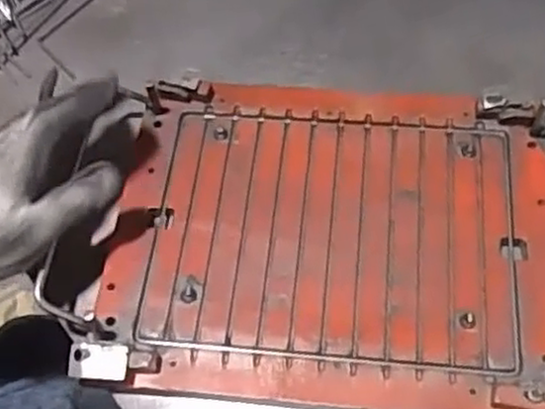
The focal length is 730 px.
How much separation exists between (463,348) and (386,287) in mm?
62

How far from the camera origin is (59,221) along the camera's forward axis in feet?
1.476

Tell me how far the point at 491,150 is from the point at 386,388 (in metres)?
0.197

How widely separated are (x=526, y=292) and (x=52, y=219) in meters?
0.306

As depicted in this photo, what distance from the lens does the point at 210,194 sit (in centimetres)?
52.0

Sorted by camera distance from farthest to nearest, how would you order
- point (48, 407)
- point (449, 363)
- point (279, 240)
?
point (48, 407) → point (279, 240) → point (449, 363)

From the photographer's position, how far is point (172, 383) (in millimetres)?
457

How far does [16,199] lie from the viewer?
0.449 meters

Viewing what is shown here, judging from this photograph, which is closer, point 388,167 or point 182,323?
point 182,323

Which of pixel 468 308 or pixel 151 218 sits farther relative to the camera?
pixel 151 218

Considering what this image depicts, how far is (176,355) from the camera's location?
46.8cm

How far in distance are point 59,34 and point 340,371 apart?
376 mm

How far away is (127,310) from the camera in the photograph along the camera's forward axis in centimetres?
48.9

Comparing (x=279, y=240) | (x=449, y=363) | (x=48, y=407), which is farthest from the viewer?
(x=48, y=407)

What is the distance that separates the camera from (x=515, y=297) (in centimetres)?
47.4

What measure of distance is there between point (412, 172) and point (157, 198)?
0.607 ft

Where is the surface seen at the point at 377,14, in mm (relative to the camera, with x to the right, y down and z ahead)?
(90, -164, 627)

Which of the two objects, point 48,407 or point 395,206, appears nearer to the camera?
point 395,206

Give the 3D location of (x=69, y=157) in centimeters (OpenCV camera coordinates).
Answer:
(-12.5, -2.9, 45.1)

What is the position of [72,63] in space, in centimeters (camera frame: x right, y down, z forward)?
(-17.0, -11.9, 62.0)

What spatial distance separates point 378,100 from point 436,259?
0.137 m

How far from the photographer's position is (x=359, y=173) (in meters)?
0.528

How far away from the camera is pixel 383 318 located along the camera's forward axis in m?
0.470
